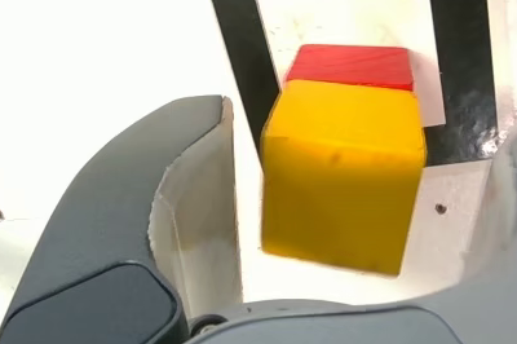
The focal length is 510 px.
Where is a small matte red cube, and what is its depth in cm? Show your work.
Pixel: (348, 69)
Edges: (294, 61), (411, 69)
Span in the image = sqrt((411 - 294)**2 + (69 - 61)**2) = 117 px
Actual span ~ 4.0 cm
Distance from the camera = focal length * actual span / span in the image = 510 * 4.0 / 117 = 17.4 cm
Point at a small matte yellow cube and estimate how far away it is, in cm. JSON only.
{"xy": [341, 176], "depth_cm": 13.1}
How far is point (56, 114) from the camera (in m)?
0.245
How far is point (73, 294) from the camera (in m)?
0.070
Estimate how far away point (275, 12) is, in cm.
19.3
